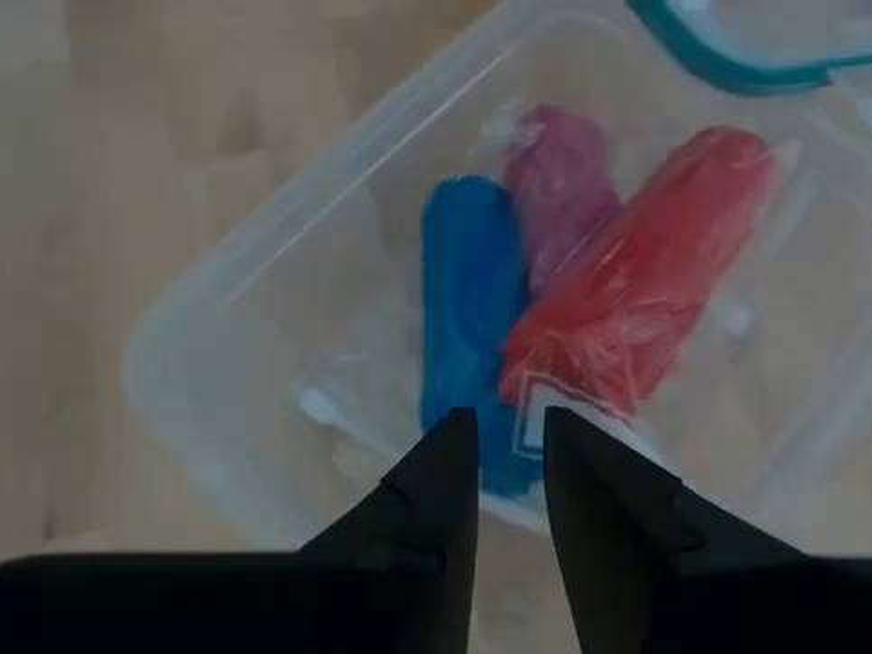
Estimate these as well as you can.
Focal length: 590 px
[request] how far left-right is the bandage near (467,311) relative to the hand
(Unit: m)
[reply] left 0.007
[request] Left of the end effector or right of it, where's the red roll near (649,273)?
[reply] right
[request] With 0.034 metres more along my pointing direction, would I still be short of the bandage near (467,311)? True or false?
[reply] true
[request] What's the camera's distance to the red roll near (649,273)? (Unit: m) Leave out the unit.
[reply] 0.168
